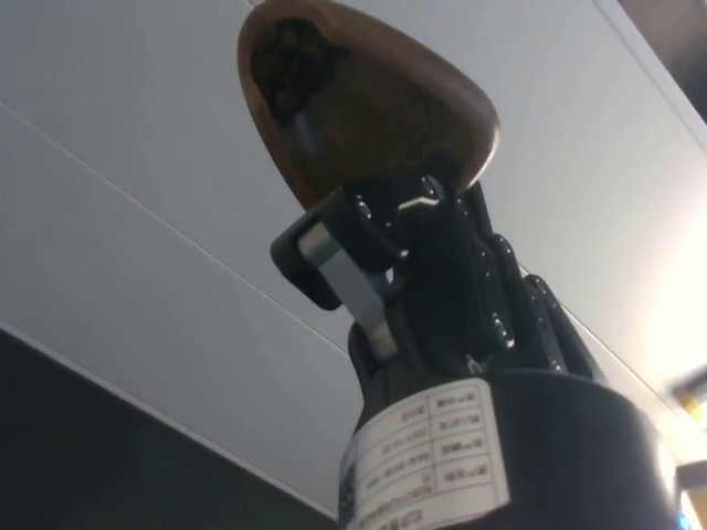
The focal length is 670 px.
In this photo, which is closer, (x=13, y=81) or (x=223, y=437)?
(x=13, y=81)

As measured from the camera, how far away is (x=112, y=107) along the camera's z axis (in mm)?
1170

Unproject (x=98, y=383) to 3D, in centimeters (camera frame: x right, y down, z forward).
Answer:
(-58.1, 24.2, 153.2)

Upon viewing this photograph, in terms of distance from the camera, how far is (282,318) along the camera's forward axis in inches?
57.52

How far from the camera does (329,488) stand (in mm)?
1806

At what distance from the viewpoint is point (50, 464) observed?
1.39m

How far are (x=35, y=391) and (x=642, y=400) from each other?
1.42 meters

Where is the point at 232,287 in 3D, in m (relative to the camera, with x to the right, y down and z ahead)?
(-0.258, 0.023, 1.405)

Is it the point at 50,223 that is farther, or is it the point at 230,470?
the point at 230,470

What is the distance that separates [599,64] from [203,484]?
4.120ft

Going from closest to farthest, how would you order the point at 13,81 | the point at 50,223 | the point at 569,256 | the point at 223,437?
the point at 13,81 < the point at 50,223 < the point at 569,256 < the point at 223,437

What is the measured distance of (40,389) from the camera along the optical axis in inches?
56.51

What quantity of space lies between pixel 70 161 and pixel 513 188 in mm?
836

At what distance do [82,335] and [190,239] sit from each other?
0.35 metres

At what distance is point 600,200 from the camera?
1365 mm

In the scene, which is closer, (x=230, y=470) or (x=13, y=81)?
(x=13, y=81)

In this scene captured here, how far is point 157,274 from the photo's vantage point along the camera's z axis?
4.509ft

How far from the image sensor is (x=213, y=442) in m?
1.67

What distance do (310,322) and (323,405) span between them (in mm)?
261

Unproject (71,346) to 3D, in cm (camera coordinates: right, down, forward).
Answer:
(-61.3, 15.0, 145.9)

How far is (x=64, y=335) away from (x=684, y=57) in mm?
1360

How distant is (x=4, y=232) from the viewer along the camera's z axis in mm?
1292

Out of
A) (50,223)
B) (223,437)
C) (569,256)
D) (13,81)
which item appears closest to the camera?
(13,81)
